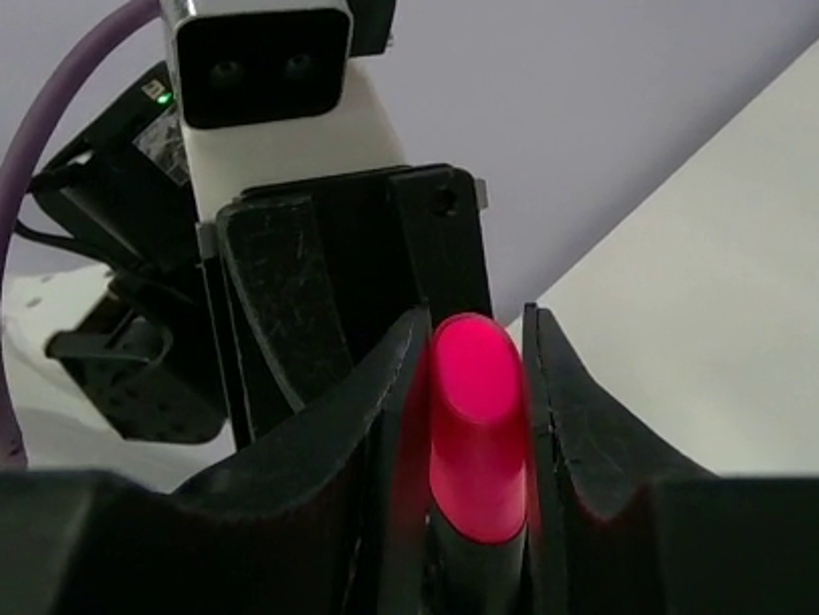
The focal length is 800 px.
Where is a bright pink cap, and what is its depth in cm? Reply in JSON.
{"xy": [479, 408], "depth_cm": 11.8}
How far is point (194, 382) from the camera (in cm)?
29.8
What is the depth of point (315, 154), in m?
0.203
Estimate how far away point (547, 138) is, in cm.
73.2
